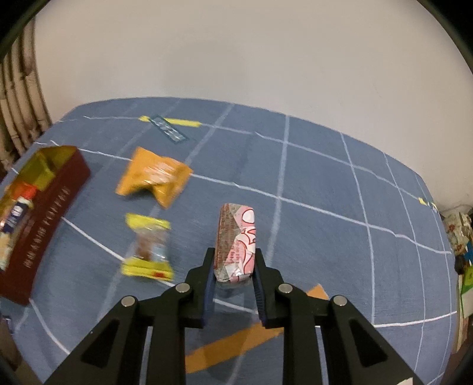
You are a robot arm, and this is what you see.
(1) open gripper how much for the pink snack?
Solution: around 2 centimetres
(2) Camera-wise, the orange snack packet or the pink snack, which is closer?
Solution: the pink snack
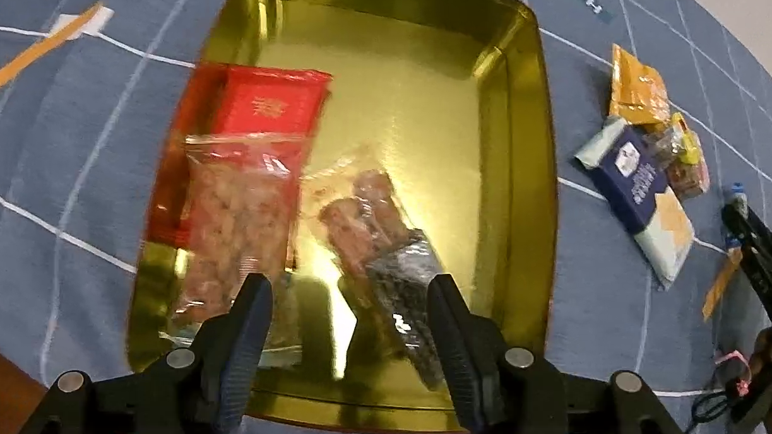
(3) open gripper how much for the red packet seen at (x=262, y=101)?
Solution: around 5 centimetres
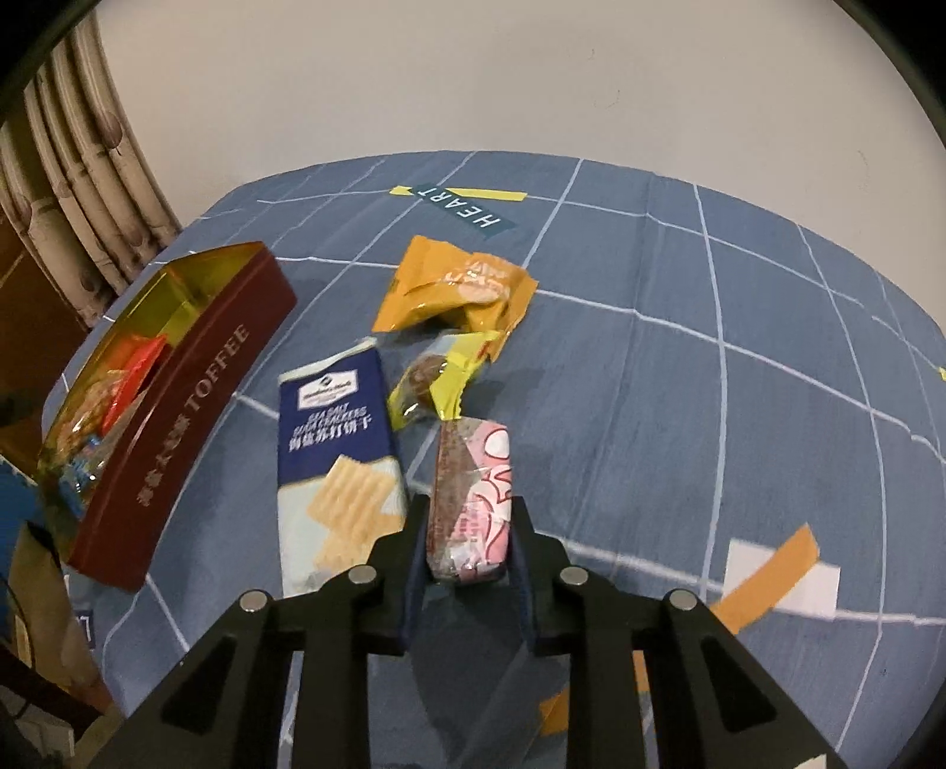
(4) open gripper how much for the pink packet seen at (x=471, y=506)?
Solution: around 2 centimetres
